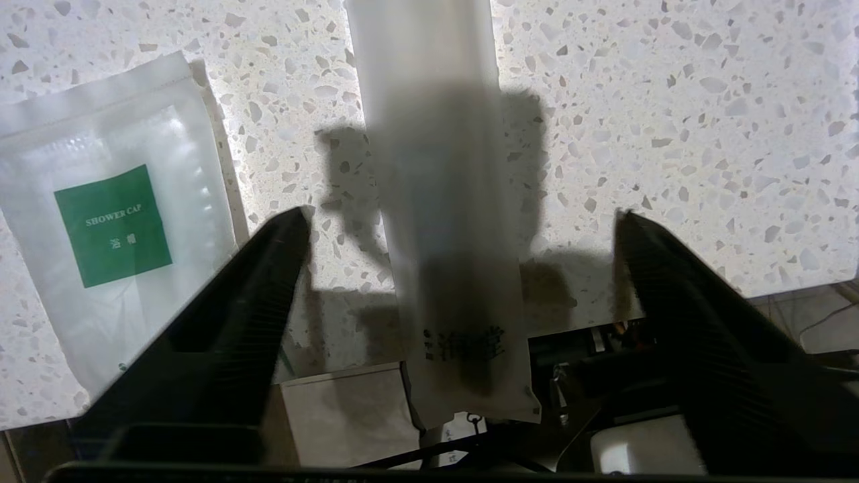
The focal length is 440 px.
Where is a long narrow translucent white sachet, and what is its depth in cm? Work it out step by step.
Position in the image: (443, 221)
Edge pixels: (382, 220), (512, 200)
Span in pixels = √((512 − 382)² + (220 − 200)²) = 132 px
Physical span ≈ 3.7 cm
Depth = focal length × physical span / span in pixels = 440 × 3.7 / 132 = 12.3 cm
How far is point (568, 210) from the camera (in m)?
0.129
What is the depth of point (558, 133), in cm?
12.5
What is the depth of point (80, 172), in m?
0.119
